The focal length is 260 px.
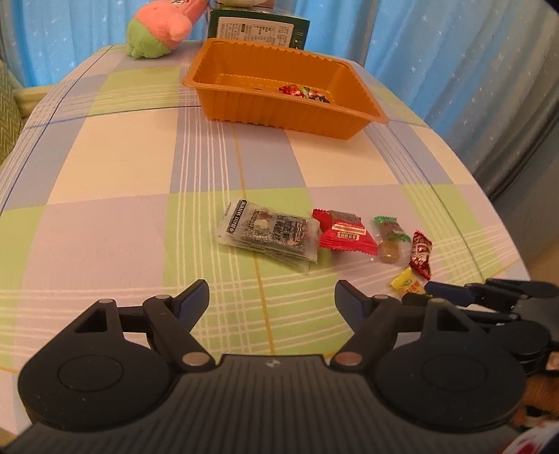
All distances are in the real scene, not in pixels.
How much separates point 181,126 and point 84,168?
0.137 m

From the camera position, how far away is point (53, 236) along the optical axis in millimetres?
184

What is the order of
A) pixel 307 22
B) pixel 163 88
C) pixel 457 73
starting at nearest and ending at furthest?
1. pixel 163 88
2. pixel 307 22
3. pixel 457 73

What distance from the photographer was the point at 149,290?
0.183 m

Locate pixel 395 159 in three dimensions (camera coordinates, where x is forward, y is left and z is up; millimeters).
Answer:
(370, -192, 97)

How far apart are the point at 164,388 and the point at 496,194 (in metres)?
1.560

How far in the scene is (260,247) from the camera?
0.212 m

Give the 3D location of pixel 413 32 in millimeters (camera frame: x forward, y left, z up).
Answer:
(628, -487, 653)

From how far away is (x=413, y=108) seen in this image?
0.866m

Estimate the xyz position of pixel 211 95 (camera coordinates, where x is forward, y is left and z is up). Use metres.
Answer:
(0.283, 0.073, 0.151)

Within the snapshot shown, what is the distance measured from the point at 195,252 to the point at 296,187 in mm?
131

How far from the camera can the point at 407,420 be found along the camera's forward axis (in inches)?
1.44

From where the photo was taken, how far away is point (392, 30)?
25.56 inches

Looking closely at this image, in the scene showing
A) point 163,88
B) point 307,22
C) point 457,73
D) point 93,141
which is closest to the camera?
point 93,141

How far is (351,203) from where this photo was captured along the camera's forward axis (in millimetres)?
286

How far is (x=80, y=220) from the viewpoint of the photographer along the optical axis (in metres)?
0.202

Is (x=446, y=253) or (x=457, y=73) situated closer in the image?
(x=446, y=253)

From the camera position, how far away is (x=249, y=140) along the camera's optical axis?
0.319 metres

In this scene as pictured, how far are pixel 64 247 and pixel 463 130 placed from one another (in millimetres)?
1333

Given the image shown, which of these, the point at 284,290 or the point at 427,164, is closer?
the point at 284,290

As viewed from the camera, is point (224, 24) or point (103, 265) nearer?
point (103, 265)

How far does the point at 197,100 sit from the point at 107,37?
2.511 feet

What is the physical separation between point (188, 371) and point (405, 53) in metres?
1.028
